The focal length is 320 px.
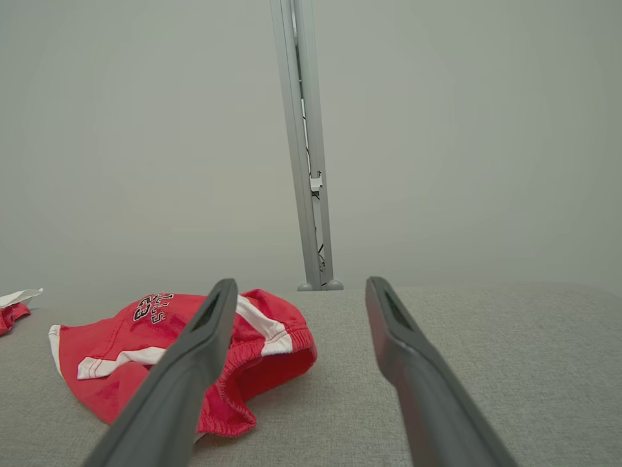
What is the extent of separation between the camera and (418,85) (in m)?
0.631

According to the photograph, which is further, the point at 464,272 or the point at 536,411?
the point at 464,272

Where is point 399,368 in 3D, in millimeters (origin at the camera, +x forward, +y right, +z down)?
(75, 21, 32)

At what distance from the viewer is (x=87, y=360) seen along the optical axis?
12.15 inches

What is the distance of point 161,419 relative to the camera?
0.057 m

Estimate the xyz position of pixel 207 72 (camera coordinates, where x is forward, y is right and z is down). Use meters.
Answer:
(0.654, -0.207, -0.320)

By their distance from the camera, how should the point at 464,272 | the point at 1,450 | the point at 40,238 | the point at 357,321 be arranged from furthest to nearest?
the point at 40,238 > the point at 464,272 > the point at 357,321 > the point at 1,450

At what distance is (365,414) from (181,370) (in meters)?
0.219

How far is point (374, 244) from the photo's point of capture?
2.432ft

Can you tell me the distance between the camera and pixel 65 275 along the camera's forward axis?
0.827 m

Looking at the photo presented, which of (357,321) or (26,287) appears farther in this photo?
(26,287)

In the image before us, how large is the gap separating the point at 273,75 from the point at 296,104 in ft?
0.228

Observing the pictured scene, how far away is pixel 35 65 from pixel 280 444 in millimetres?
890

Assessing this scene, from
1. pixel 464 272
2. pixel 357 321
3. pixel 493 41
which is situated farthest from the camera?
pixel 464 272

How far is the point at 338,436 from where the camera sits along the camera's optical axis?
226mm

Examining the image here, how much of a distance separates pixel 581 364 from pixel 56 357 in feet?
1.764

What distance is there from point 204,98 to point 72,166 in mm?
366

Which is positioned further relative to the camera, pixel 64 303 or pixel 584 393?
pixel 64 303

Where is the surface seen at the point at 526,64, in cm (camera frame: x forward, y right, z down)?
(60.1, 38.6, -30.3)

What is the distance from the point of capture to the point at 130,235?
0.775 metres

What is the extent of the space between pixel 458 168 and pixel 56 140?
34.96 inches

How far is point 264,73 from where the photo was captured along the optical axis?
0.647 meters

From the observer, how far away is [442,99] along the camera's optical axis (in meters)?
0.635
